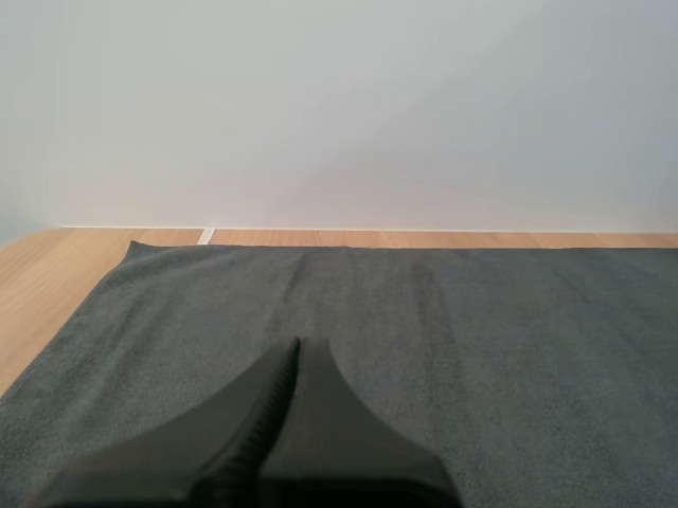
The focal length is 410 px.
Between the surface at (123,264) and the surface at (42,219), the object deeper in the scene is the surface at (42,219).
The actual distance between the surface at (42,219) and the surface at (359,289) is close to 39.0 centimeters.
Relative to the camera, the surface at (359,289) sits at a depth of 38.0 centimeters.
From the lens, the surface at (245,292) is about 37.9 centimeters away.
